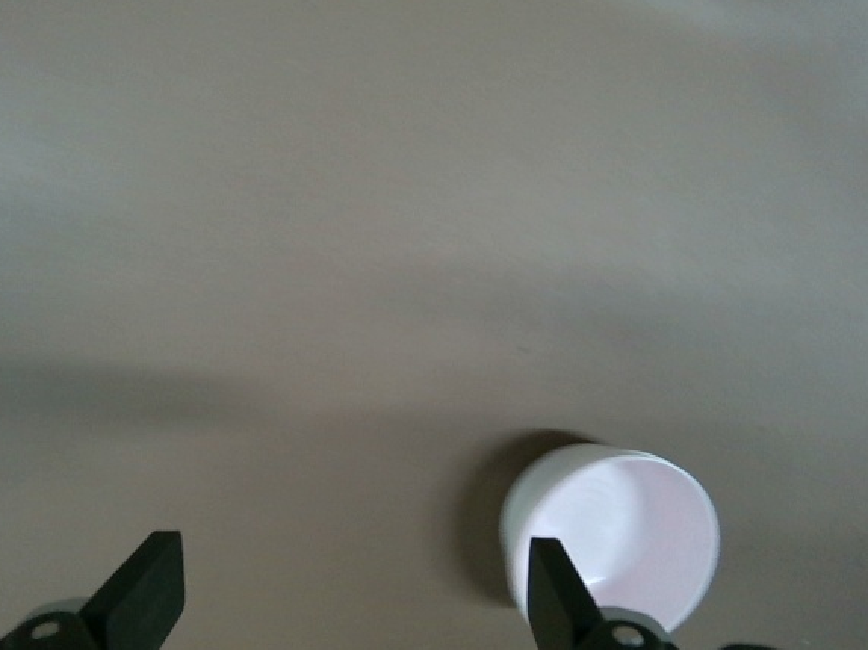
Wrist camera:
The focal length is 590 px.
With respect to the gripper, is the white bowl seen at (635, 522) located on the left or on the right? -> right
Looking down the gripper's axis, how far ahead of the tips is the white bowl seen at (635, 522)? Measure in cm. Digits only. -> 18.4
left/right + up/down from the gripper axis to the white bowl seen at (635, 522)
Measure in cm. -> right 15.7, down 6.0
